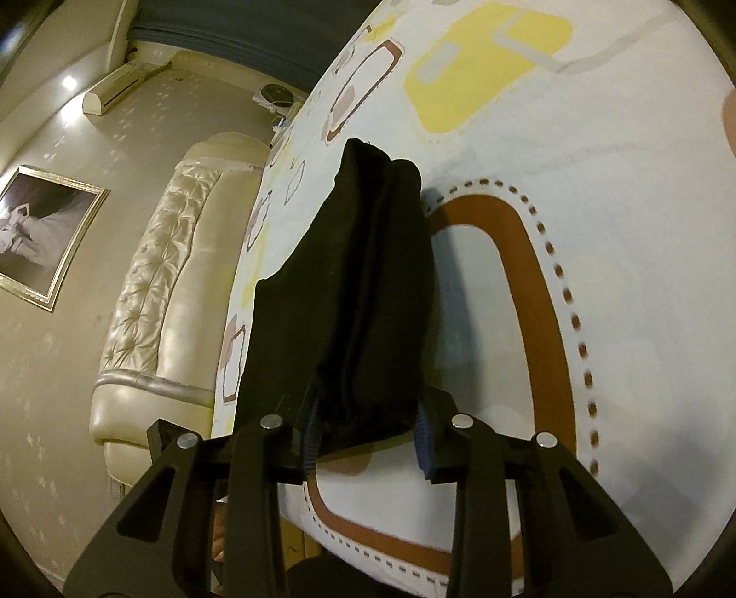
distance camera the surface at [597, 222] 0.089 metres
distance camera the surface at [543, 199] 0.114 metres
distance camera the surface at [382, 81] 0.347 metres
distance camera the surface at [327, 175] 0.413 metres
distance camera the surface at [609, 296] 0.081 metres
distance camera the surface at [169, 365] 0.867 metres
